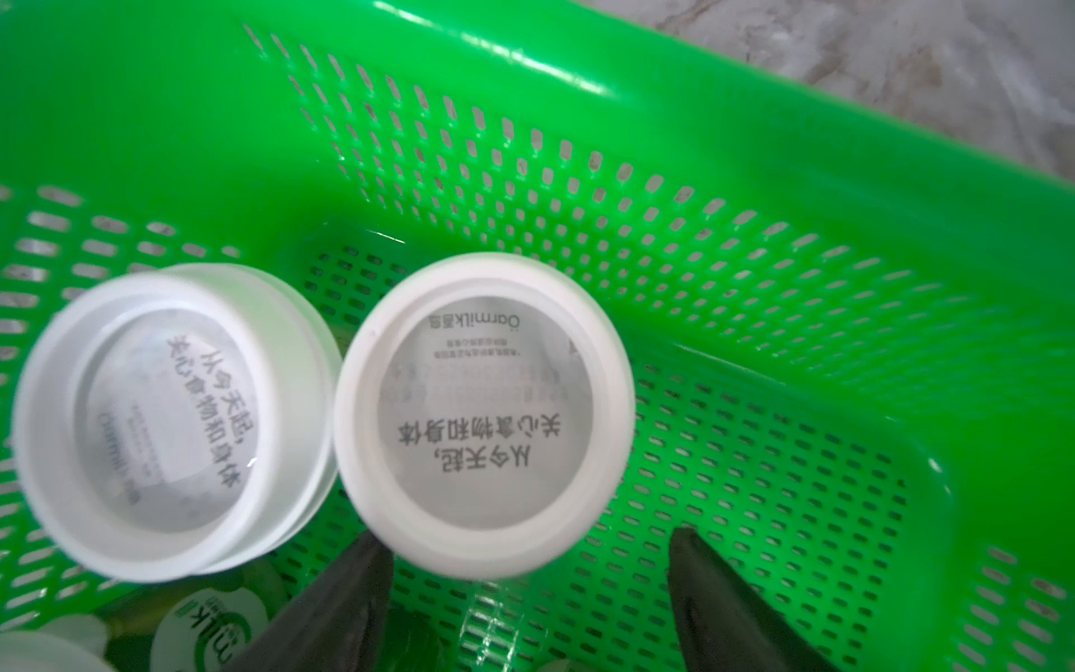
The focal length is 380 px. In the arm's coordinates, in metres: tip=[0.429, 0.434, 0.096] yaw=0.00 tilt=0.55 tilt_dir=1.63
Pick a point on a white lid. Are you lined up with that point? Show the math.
White lid: pixel (483, 416)
Going straight down, the gripper lands at: (531, 548)
Error right in the image ≈ -0.012 m
Error up in the image ≈ 0.032 m
Image right, in the arm's axes = (cos(yaw), sin(yaw)) = (cos(0.00), sin(0.00)) = (1.000, 0.000)
Image up, in the arm's axes = (-sin(yaw), cos(yaw)) = (0.000, 1.000)
Move = error right × image right + error up × image up = -0.012 × (1.000, 0.000) + 0.032 × (0.000, 1.000) = (-0.012, 0.032) m
Target = tip + move = (0.429, 0.434) + (-0.012, 0.032) = (0.417, 0.466) m
Distance to move = √((-0.012)² + 0.032²) = 0.034 m
Lined up (within 0.02 m)? 0.034 ≥ 0.02, so no
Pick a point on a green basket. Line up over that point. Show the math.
Green basket: pixel (826, 269)
Going straight down, the gripper lands at: (531, 548)
Error right in the image ≈ 0.072 m
Error up in the image ≈ 0.066 m
Image right, in the arm's axes = (cos(yaw), sin(yaw)) = (cos(0.00), sin(0.00)) = (1.000, 0.000)
Image up, in the arm's axes = (-sin(yaw), cos(yaw)) = (0.000, 1.000)
Move = error right × image right + error up × image up = 0.072 × (1.000, 0.000) + 0.066 × (0.000, 1.000) = (0.072, 0.066) m
Target = tip + move = (0.429, 0.434) + (0.072, 0.066) = (0.501, 0.500) m
Distance to move = √(0.072² + 0.066²) = 0.098 m
Lined up already (within 0.02 m)? 0.098 ≥ 0.02, so no
